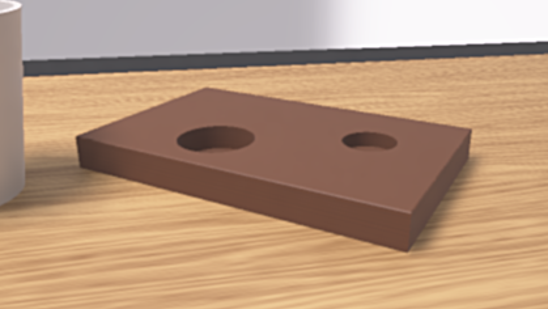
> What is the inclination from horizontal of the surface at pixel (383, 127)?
approximately 2°
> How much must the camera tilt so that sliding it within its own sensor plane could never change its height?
approximately 68°
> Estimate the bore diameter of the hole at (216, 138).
approximately 4.4 centimetres
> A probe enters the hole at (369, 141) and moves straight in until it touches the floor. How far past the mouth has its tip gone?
approximately 0.9 centimetres
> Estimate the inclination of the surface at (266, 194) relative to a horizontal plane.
approximately 90°
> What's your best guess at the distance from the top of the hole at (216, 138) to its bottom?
approximately 1.5 centimetres
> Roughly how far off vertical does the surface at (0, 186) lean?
approximately 8°
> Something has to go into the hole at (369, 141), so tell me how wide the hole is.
approximately 3.2 centimetres
